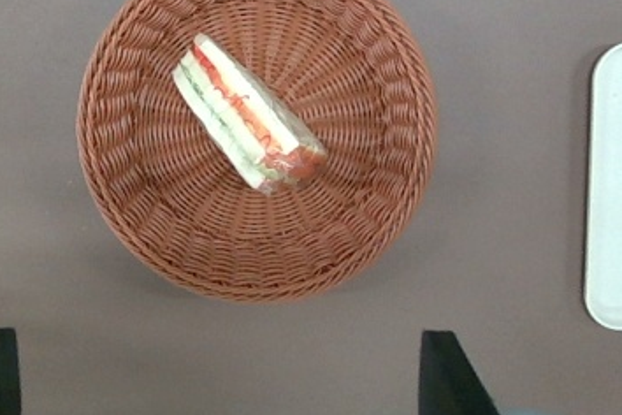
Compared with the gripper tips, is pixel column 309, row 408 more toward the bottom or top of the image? Bottom.
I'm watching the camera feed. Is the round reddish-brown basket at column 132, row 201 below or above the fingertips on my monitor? Above.
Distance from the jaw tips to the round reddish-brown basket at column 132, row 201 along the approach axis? About 41.7 centimeters.
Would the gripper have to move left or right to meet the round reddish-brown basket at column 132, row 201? Left.
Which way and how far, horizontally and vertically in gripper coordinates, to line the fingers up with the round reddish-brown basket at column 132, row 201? Left: 10.9 centimeters; down: 8.6 centimeters.
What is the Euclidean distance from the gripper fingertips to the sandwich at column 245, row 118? About 35.2 centimeters.
